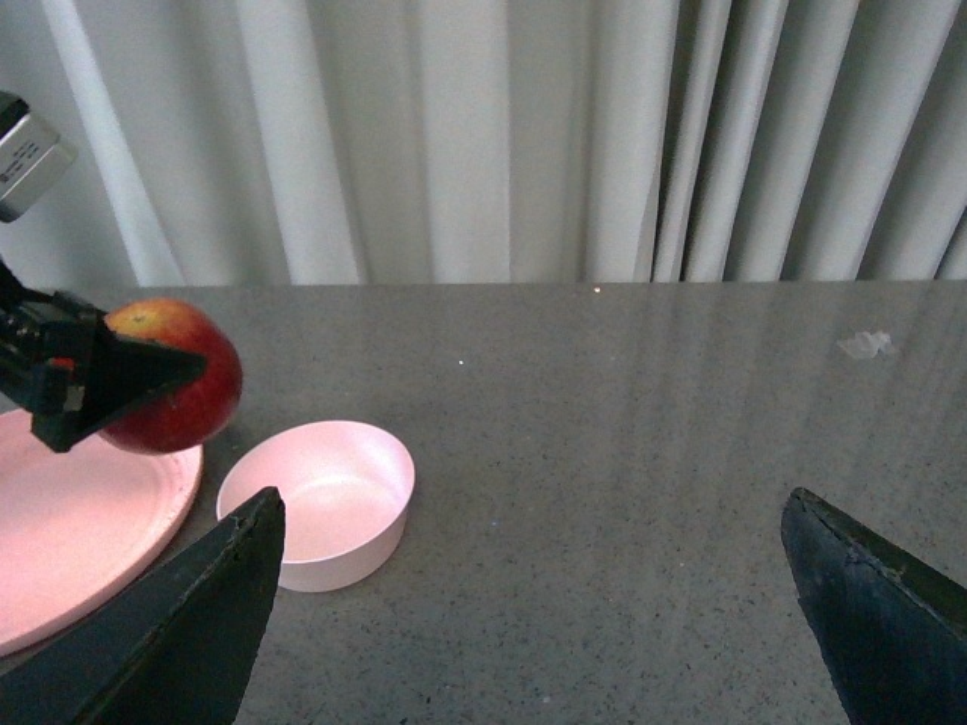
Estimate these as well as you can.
To line the gripper up with the bowl at (318, 502), it needs to move 12.3 cm left.
The straight-line distance between the gripper tips and the apple at (176, 397) is 25.4 cm.
The axial distance from the jaws to the bowl at (318, 502) is 23.7 cm.
